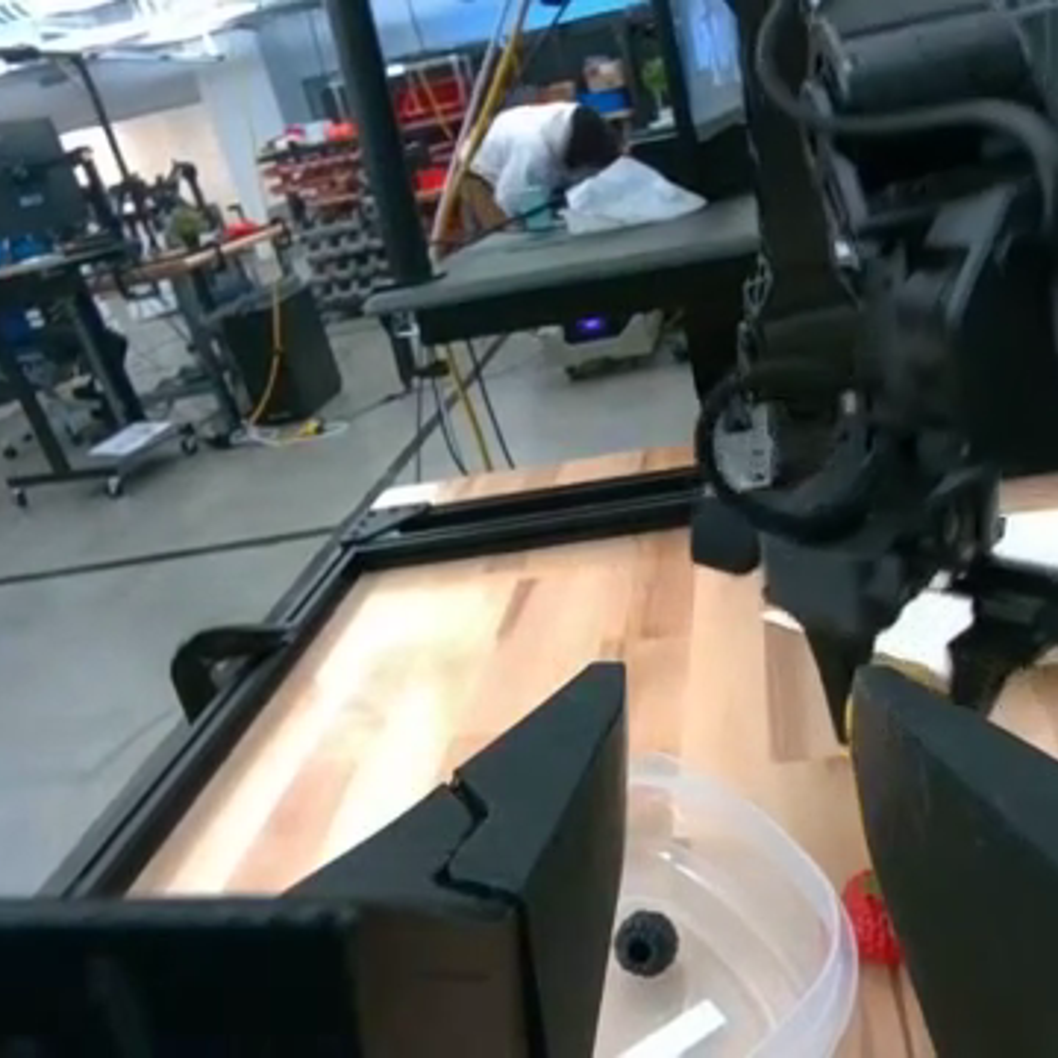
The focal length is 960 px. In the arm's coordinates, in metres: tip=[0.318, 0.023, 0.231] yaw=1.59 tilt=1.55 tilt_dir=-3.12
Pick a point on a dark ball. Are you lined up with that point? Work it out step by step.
Dark ball: pixel (645, 947)
Going straight down, the gripper lands: below the picture
Gap right in the picture: about -0.056 m
Gap up in the picture: about 0.180 m
Picture right, in the arm's axes = (cos(yaw), sin(yaw)) = (cos(1.59), sin(1.59)) = (-0.019, 1.000)
Picture up, in the arm's axes = (-sin(yaw), cos(yaw)) = (-1.000, -0.019)
Move = gap right * picture right + gap up * picture up = -0.056 * (-0.019, 1.000) + 0.180 * (-1.000, -0.019) = (-0.179, -0.059) m
Goal = tip + move = (0.318, 0.023) + (-0.179, -0.059) = (0.139, -0.036) m
Distance to move = sqrt((-0.179)^2 + (-0.059)^2) = 0.188 m
Lined up (within 0.02 m)? 0.188 >= 0.02, so no
